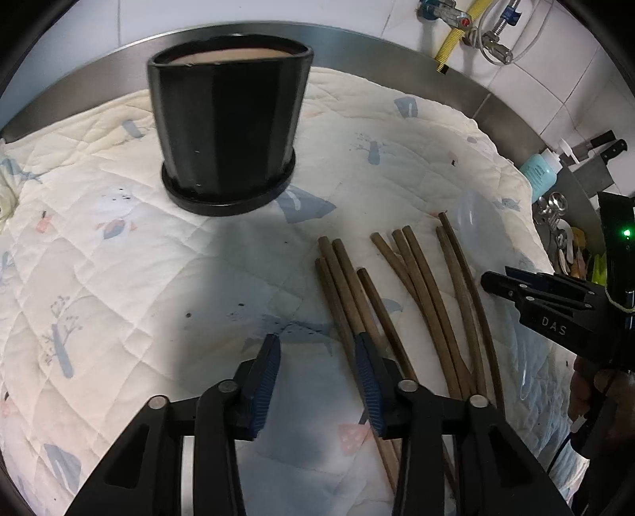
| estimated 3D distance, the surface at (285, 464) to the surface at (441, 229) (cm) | 21.8 |
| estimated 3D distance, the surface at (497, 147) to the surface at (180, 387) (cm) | 63.0 |
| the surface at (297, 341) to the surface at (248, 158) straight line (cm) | 11.3 |
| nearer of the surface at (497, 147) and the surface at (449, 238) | surface at (449, 238) |
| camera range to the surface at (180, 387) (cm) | 11.0 |
